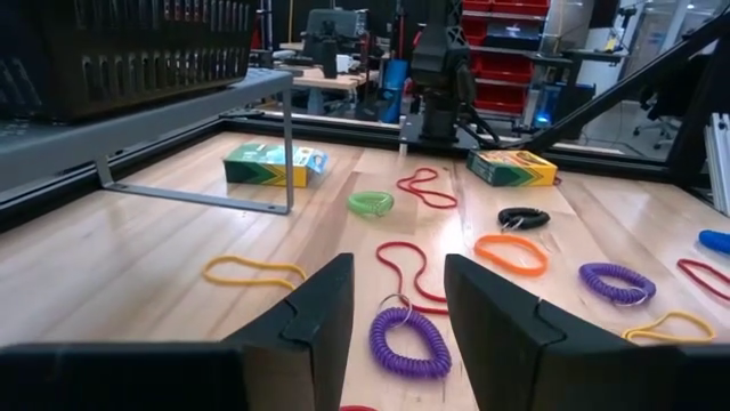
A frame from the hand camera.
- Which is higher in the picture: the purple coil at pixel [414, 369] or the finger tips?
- The finger tips
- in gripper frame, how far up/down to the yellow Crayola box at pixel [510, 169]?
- Down 61 mm
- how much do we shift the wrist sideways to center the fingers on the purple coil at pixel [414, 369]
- Right 16 mm
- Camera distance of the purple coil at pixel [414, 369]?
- 206 mm
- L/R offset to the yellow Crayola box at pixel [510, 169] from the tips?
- Right 175 mm
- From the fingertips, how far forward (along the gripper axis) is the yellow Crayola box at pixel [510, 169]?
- 377 mm
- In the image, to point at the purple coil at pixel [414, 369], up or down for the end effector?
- Down
